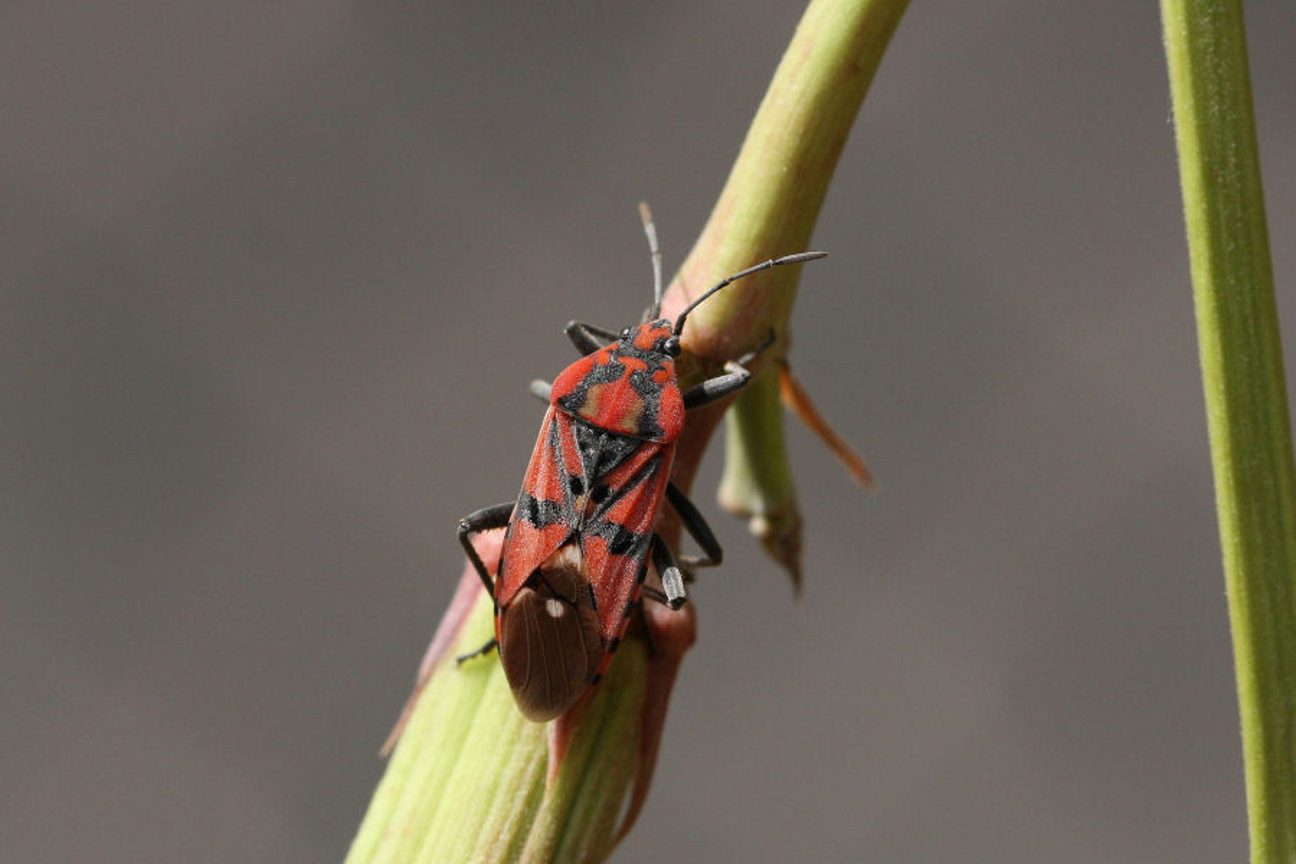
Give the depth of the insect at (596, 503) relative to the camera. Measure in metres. The z-distance from the camera to the insect at (596, 503) is 0.067 m.
